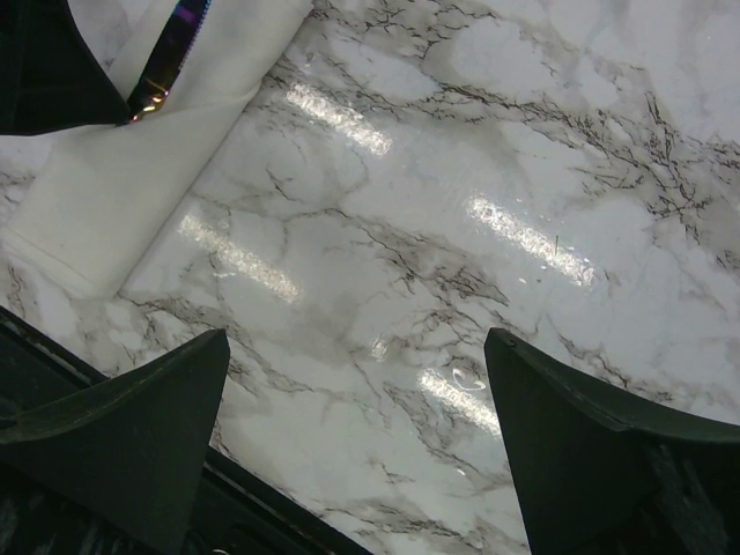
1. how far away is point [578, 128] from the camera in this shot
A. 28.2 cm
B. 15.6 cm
A. 28.2 cm
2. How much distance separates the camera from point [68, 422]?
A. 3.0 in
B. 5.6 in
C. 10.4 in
A. 3.0 in
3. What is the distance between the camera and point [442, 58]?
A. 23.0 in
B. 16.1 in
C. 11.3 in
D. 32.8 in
C. 11.3 in
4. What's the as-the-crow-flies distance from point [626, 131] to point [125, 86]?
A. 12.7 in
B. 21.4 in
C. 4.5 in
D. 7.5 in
A. 12.7 in
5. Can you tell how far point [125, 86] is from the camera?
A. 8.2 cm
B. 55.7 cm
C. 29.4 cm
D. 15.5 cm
C. 29.4 cm
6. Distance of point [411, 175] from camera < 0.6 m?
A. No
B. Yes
B. Yes
